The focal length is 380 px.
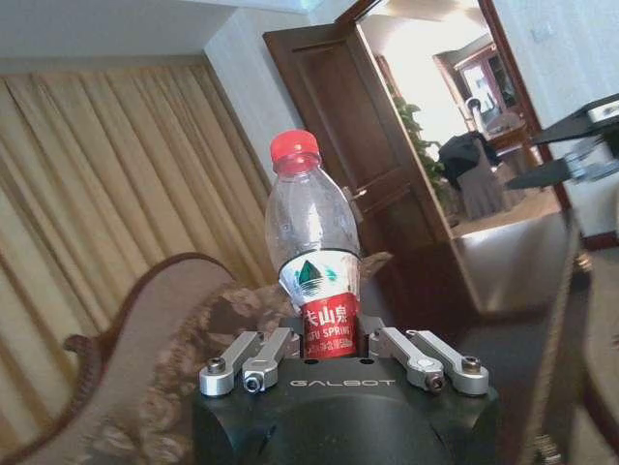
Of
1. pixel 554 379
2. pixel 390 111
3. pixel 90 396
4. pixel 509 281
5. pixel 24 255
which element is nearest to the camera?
pixel 554 379

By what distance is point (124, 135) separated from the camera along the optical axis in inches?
96.83

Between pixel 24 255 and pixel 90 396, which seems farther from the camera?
pixel 24 255

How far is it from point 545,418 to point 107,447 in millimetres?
1409

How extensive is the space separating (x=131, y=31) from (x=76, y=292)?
4.735 ft

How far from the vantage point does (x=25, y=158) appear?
2022mm

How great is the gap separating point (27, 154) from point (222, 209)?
3.886 ft

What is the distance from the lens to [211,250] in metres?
2.684

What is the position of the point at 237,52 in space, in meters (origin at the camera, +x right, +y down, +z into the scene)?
(-0.469, -1.178, 2.422)

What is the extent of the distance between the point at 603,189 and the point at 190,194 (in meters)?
2.623

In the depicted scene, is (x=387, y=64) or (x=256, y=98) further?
(x=387, y=64)

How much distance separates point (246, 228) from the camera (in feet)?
9.761

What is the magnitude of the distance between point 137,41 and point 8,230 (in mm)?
1252

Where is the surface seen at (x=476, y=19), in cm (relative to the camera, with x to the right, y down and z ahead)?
(104.7, -137.7, 239.4)

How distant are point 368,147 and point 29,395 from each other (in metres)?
2.291

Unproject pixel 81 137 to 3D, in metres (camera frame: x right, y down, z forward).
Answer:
(-1.376, -0.602, 2.271)

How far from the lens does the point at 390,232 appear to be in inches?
98.76

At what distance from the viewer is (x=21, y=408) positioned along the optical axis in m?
1.745

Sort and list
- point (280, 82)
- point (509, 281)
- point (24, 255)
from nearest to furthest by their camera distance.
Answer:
point (509, 281) → point (24, 255) → point (280, 82)

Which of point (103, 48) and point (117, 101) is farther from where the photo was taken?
point (117, 101)

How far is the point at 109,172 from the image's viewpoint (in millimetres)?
2331

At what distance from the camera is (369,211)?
243.4 cm

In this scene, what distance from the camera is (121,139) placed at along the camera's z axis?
2439 mm
